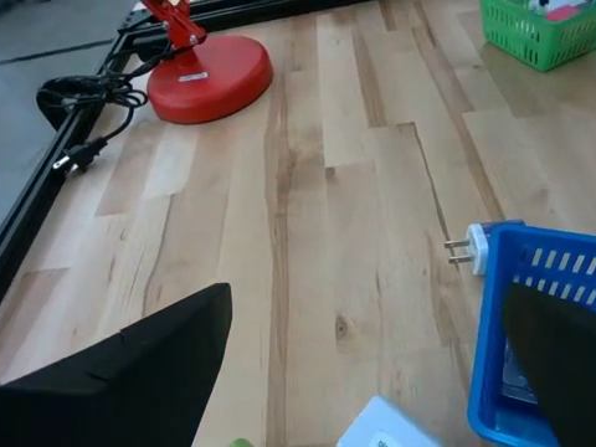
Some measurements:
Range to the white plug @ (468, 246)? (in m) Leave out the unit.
0.262
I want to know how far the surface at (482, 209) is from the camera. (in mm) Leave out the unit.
294
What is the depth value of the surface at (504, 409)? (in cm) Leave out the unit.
20.0
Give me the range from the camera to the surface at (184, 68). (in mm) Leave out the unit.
478
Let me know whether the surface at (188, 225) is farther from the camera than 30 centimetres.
Yep.
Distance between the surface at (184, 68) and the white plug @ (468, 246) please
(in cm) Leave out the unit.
38.1
